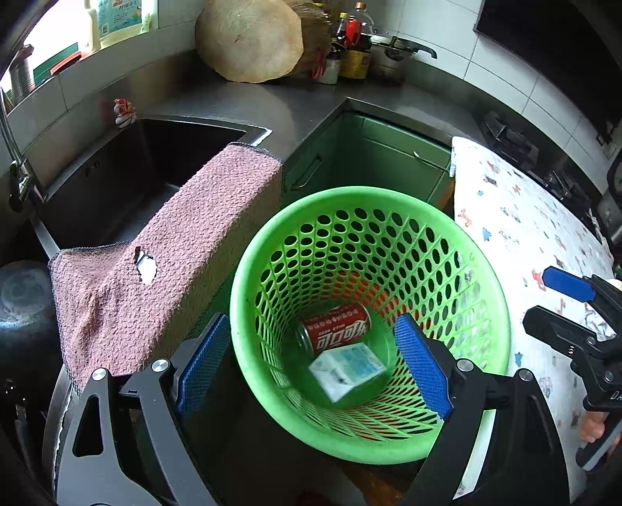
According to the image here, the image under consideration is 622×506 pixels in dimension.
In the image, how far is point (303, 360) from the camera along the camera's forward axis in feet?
1.090

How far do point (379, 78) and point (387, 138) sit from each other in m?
0.351

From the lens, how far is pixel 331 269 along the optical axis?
13.54 inches

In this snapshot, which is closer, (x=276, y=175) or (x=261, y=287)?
(x=261, y=287)

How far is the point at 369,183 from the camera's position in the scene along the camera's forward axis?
703 mm

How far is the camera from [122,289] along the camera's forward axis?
179mm

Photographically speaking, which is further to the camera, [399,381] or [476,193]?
[476,193]

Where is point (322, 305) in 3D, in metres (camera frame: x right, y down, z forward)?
(0.015, 0.092, 0.402)

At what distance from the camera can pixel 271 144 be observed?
33.9cm

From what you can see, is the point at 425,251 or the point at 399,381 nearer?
the point at 425,251

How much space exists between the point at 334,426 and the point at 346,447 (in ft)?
0.143

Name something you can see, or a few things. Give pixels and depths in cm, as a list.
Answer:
- white-and-blue carton (345, 369): 29.2 cm
- sink (128, 167): 41.4 cm
- pink towel (175, 253): 21.2 cm
- red cola can (334, 329): 34.0 cm
- green perforated basket (248, 272): 18.3 cm

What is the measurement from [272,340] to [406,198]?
0.223 m

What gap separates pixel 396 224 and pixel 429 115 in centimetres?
50.0

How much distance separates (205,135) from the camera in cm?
37.9

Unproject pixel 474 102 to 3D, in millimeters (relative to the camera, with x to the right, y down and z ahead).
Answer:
(701, -644, 715)

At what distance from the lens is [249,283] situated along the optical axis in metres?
0.180

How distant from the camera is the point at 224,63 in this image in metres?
0.495
